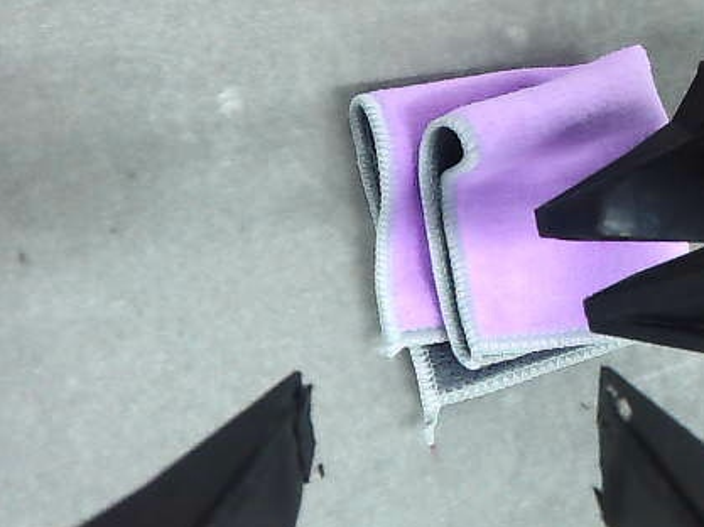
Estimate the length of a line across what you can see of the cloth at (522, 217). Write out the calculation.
Physical size ≈ 12.0 cm
Edge pixels: (498, 73), (548, 368)
Apparent size = √((548 − 498)² + (368 − 73)²) = 299 px
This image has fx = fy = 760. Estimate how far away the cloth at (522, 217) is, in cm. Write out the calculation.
Depth = focal length × physical size / apparent size = 760 × 12.0 / 299 = 30.5 cm
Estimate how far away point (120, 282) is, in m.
0.265
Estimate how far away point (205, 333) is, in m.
0.272
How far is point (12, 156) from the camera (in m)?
0.258
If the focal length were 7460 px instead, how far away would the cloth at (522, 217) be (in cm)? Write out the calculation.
Depth = focal length × physical size / apparent size = 7460 × 12.0 / 299 = 299.4 cm
